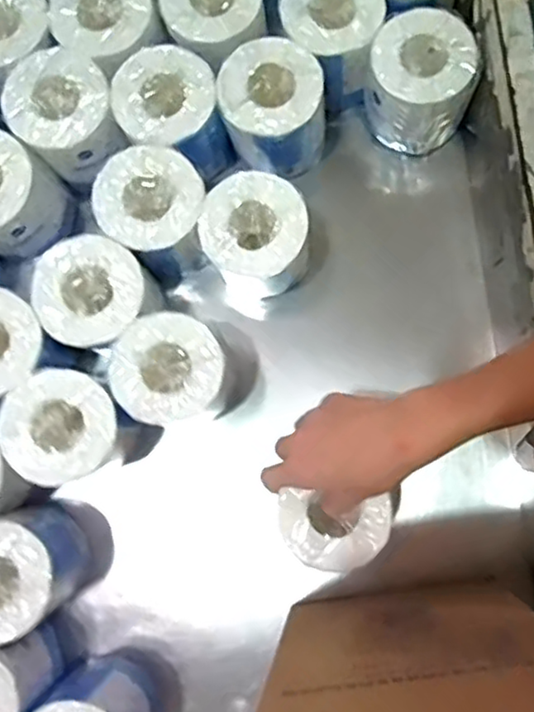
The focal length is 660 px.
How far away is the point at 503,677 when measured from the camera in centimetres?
37.7

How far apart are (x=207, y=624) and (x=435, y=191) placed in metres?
0.505

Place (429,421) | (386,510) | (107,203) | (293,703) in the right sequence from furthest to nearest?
(107,203) → (386,510) → (429,421) → (293,703)

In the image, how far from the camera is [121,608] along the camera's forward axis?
0.655m

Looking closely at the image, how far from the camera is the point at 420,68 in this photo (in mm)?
577

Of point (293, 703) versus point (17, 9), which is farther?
point (17, 9)

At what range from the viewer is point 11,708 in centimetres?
54.0

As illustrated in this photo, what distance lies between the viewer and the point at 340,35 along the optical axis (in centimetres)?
60.1

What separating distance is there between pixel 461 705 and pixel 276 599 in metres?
0.365

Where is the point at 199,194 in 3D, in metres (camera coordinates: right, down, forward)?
(-0.059, -0.144, 0.586)

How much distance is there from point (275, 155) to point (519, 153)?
0.244 m

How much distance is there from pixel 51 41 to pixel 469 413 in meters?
0.510

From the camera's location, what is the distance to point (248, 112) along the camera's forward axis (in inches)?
23.34

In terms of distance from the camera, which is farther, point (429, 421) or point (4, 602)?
point (4, 602)

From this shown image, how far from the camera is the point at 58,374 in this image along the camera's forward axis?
1.868 ft

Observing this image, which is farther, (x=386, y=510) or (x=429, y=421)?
(x=386, y=510)

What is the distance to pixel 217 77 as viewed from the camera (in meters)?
0.592

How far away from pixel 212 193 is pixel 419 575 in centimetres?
39.7

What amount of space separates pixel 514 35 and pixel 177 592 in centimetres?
60.7

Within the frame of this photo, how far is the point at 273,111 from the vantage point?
59.1 cm

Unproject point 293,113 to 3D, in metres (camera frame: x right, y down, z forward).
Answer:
(0.024, -0.219, 0.585)

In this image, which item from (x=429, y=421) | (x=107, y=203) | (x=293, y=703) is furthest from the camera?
(x=107, y=203)

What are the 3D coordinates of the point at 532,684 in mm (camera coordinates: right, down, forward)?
(149, 183, 364)
